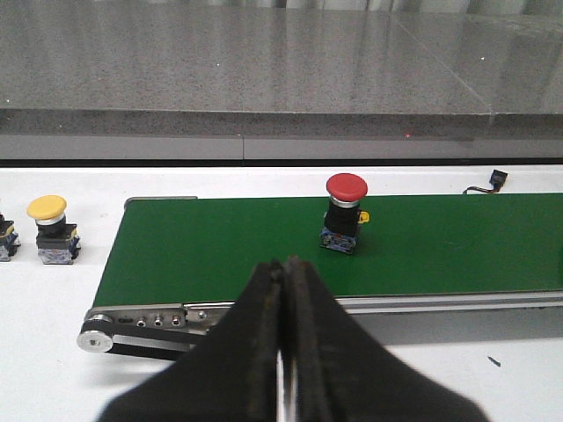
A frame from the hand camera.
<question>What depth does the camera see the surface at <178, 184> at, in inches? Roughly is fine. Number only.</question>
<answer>25</answer>
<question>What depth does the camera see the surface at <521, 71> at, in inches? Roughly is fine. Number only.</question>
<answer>32</answer>
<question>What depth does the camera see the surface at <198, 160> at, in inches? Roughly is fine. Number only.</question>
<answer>27</answer>
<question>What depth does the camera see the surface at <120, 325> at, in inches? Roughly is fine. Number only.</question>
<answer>14</answer>
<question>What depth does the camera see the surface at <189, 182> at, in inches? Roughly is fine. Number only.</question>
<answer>25</answer>
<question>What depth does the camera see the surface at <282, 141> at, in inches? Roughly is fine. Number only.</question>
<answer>26</answer>
